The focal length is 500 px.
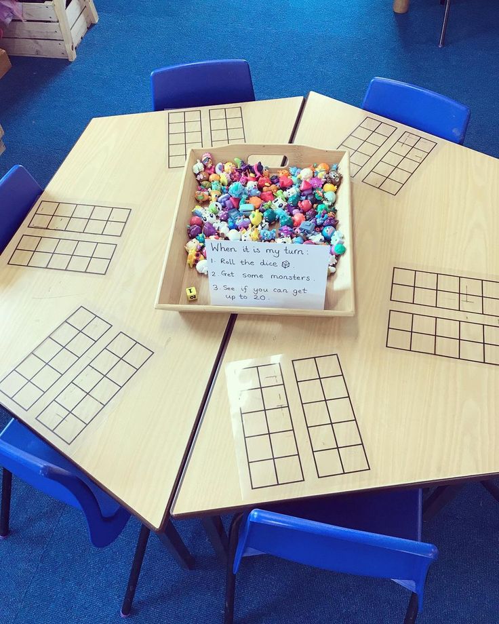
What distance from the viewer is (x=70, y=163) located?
1.54 metres

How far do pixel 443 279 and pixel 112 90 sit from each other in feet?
8.16

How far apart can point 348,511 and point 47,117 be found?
106 inches

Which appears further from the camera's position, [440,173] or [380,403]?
[440,173]

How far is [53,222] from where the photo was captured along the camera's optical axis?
1.40m

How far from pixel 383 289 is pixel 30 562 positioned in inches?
52.2

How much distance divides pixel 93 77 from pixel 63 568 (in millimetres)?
2699

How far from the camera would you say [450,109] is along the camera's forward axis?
1510mm

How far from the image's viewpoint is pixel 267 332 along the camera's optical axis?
3.76ft

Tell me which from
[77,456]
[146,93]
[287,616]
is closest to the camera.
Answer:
[77,456]

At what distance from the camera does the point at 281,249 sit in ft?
3.41

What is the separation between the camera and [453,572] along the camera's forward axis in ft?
4.79

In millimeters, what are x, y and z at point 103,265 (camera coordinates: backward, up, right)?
(-1295, 120, -377)

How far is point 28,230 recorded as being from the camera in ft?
4.55

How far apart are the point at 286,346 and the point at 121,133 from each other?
97cm

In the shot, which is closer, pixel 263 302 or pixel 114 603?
pixel 263 302

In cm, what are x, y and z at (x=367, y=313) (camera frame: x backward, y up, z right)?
(-117, 0, 27)

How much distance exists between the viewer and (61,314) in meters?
1.21

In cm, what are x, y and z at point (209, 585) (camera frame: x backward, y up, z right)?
(-147, -80, -12)

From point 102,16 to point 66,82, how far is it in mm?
734

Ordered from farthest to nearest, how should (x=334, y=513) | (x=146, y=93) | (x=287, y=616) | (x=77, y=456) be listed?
(x=146, y=93) → (x=287, y=616) → (x=334, y=513) → (x=77, y=456)

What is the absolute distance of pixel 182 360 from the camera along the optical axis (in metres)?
1.11

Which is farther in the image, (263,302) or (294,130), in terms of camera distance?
(294,130)
